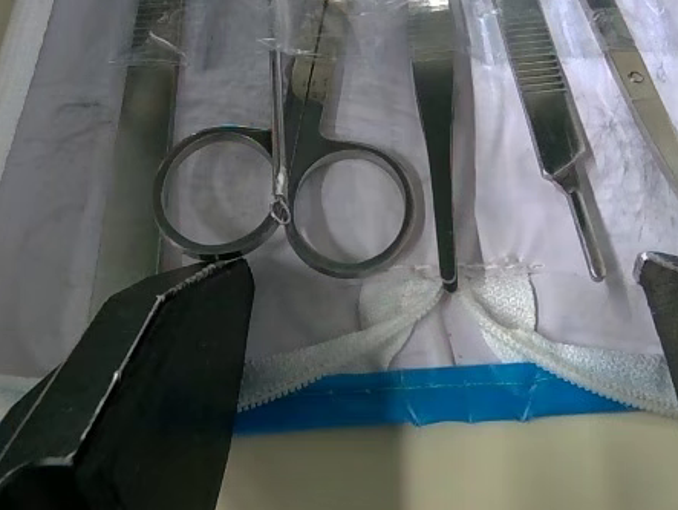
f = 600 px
Tell me: the surface at (459, 69) or the surface at (551, 487), which is nearer the camera?
A: the surface at (459, 69) B: the surface at (551, 487)

B

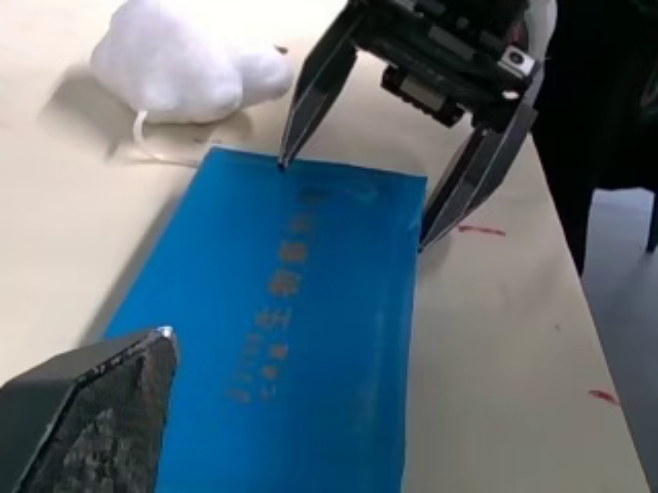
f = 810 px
Tell me: the surface at (171, 42) or the surface at (387, 276), which is nearer the camera?
A: the surface at (387, 276) B: the surface at (171, 42)

A

